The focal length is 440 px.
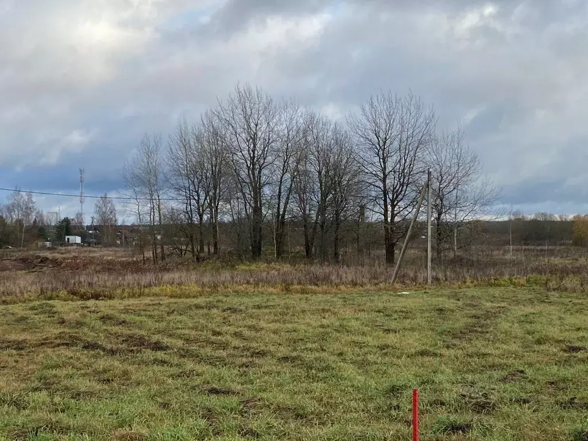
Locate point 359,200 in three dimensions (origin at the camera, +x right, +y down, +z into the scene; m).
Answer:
(4.33, -1.34, 28.98)

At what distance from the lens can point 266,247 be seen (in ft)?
115

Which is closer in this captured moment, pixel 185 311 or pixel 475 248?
pixel 185 311

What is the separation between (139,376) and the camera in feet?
20.0

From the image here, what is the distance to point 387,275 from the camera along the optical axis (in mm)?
19328

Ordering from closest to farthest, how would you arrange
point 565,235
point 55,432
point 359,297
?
point 55,432
point 359,297
point 565,235

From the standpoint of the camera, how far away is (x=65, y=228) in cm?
7662

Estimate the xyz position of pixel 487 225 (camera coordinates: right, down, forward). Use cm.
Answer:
(1276, 36, 2909)

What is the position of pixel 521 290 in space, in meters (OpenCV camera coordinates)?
(8.32, 2.58, 16.14)

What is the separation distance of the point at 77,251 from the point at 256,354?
1986 inches

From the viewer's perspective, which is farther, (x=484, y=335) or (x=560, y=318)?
(x=560, y=318)

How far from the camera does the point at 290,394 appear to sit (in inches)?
204

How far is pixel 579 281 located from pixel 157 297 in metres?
15.7

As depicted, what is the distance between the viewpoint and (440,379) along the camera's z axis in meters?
5.59

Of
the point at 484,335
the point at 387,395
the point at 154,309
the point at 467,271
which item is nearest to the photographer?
the point at 387,395

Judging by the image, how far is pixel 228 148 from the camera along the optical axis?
33.0 meters

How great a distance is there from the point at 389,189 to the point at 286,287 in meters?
13.9

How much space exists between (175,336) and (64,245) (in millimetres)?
65782

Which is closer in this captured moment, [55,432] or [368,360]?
[55,432]

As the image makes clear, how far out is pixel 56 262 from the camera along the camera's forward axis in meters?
36.5

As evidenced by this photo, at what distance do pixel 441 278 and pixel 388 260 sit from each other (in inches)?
351

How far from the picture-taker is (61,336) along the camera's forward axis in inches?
353

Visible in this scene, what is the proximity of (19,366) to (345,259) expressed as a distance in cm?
2575
